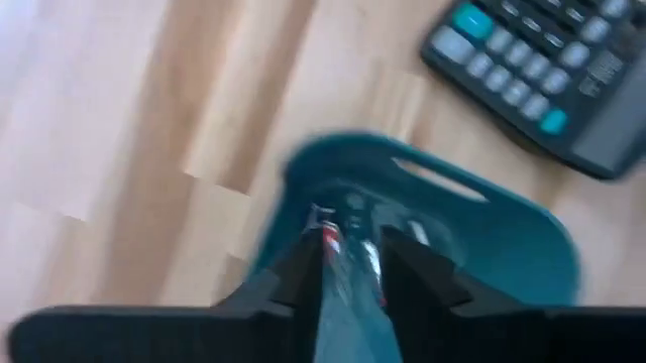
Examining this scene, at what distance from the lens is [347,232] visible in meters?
0.210

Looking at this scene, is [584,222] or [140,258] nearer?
[140,258]

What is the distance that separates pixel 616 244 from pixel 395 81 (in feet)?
0.669

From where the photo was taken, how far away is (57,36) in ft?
0.660

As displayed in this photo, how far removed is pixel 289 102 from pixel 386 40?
0.079m

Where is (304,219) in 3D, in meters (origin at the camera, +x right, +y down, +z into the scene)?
(-0.013, 0.023, 0.212)

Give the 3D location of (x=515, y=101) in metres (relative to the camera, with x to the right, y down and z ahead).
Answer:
(0.120, -0.052, 0.204)

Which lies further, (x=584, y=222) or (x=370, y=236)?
(x=584, y=222)

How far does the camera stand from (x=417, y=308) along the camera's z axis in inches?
2.92

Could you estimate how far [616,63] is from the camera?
0.204m

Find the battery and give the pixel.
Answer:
[328,240]

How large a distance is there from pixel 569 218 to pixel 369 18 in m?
0.203

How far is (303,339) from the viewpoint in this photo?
6.5cm

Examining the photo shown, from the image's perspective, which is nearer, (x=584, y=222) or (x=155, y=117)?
(x=155, y=117)

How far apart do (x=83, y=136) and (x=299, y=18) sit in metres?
0.157

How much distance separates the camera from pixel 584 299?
0.237 metres

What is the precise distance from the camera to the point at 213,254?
0.210m

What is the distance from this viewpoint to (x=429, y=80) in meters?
0.226
